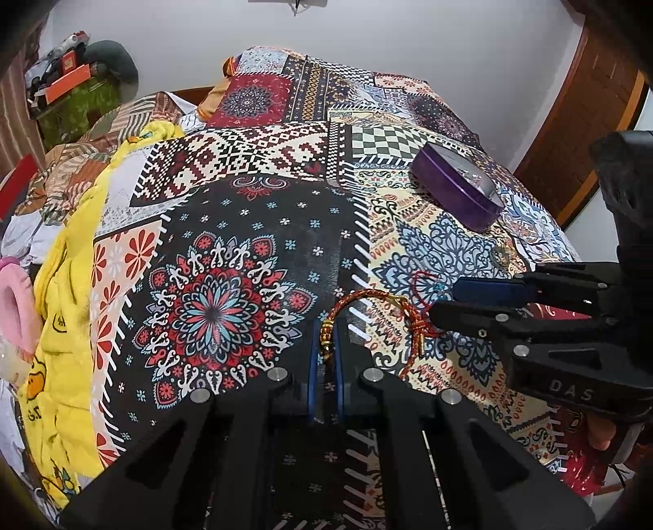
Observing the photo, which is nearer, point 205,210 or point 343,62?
point 205,210

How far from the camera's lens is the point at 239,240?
140mm

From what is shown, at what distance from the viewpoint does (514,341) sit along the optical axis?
82mm

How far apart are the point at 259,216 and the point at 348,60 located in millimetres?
1497

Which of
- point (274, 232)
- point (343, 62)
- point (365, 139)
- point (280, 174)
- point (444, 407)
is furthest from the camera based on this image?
point (343, 62)

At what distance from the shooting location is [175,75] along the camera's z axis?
960 millimetres

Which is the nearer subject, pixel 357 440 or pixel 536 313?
pixel 357 440

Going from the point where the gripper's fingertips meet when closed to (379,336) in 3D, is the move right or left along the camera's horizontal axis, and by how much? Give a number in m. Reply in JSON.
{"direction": "right", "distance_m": 0.030}

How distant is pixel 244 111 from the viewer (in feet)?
1.49

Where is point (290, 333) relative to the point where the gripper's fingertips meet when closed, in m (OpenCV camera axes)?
(-0.019, 0.002, -0.003)

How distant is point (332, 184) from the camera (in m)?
0.21

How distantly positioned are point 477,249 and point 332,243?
12.4 cm

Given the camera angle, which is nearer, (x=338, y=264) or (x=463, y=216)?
(x=338, y=264)

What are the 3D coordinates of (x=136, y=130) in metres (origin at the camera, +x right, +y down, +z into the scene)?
(-0.647, -0.449, 0.571)

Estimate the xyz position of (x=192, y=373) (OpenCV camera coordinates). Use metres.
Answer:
(-0.063, 0.051, 0.096)

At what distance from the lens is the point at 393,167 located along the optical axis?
25.5 cm

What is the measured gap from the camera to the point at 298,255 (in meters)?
0.15

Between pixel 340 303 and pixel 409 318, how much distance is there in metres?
0.04

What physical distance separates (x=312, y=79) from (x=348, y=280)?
609mm

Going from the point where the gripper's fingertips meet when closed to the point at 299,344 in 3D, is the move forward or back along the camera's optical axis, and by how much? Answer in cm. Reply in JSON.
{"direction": "back", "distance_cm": 2.9}

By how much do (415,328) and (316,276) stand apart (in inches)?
2.61

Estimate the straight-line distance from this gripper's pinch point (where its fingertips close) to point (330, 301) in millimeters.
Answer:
17

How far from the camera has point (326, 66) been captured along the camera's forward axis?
62.8 cm

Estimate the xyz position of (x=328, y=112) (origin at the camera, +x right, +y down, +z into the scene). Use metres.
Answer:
(0.003, -0.345, 0.500)

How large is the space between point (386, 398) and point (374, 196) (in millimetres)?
166

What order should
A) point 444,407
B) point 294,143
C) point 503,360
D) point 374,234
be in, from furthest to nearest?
point 294,143, point 374,234, point 503,360, point 444,407

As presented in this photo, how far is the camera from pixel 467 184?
185 mm
